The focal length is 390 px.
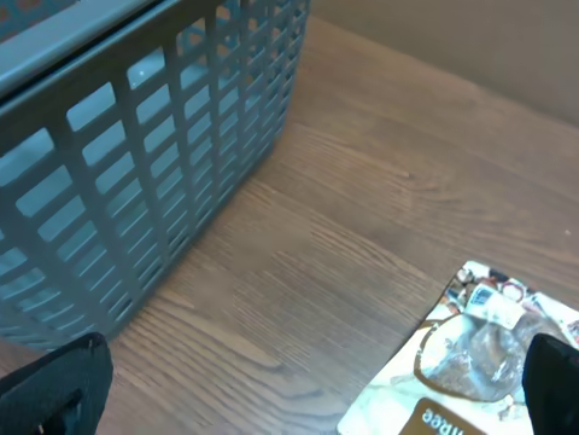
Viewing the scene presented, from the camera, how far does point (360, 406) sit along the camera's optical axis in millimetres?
325

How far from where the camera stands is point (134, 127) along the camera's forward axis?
0.681ft

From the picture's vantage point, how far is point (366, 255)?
0.416m

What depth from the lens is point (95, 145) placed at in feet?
0.631

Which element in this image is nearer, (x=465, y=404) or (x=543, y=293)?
(x=465, y=404)

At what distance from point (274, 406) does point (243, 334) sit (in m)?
0.068

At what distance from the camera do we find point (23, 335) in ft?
0.829

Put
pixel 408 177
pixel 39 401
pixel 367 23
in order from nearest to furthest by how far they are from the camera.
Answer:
pixel 39 401 → pixel 408 177 → pixel 367 23

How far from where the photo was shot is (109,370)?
3.81 inches

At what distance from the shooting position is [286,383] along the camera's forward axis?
0.338 meters

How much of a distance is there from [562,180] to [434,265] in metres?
0.250

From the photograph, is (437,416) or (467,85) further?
(467,85)

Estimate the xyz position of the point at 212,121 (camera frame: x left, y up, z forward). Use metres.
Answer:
(0.054, 0.068, 0.282)

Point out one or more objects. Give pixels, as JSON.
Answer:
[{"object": "tall grey mesh basket", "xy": [105, 157]}, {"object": "brown label", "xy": [436, 419]}]

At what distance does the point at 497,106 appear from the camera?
58.6 centimetres

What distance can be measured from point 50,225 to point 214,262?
0.213m

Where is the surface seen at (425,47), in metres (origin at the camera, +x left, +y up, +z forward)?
(-0.231, 0.288, 0.651)

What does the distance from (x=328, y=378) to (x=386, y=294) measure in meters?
0.103
